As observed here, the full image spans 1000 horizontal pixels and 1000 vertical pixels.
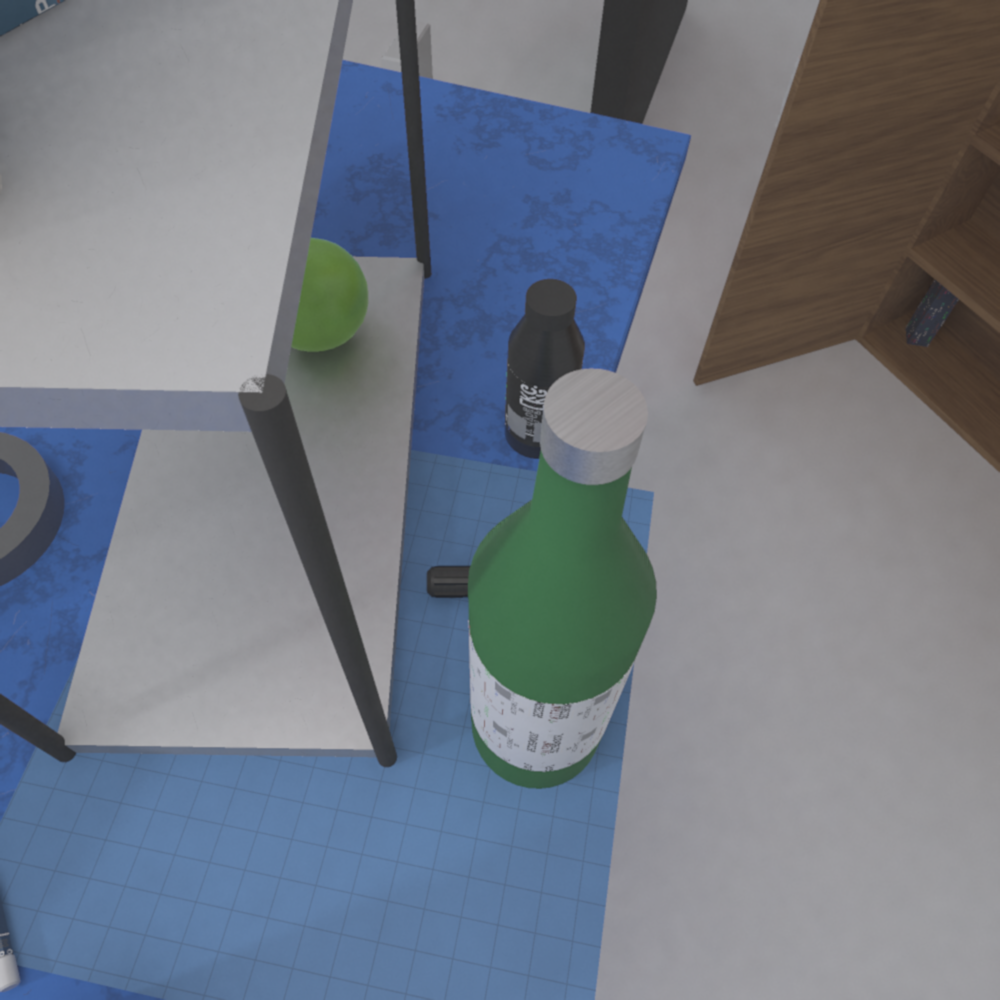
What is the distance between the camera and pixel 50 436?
60.4 cm

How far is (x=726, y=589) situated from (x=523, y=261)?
0.879m

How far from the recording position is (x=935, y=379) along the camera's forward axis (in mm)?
1654

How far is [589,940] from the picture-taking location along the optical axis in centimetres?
44.5

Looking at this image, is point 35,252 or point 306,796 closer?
point 35,252

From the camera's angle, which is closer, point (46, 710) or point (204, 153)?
point (204, 153)

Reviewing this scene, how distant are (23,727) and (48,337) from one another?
29.9cm

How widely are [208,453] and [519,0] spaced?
2223 millimetres

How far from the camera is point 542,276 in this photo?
696 mm

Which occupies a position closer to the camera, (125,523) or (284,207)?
(284,207)

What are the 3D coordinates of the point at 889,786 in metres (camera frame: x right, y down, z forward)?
(0.575, 0.423, 1.268)

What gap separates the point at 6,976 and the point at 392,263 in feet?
1.690

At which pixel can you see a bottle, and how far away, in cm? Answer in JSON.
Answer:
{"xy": [539, 360], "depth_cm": 51.9}

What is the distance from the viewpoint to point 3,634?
1.728ft

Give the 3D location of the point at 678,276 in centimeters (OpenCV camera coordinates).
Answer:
(37.5, -47.0, 180.7)

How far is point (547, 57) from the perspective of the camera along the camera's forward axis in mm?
2207

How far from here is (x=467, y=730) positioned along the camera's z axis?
1.643ft

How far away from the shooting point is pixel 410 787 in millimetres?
483
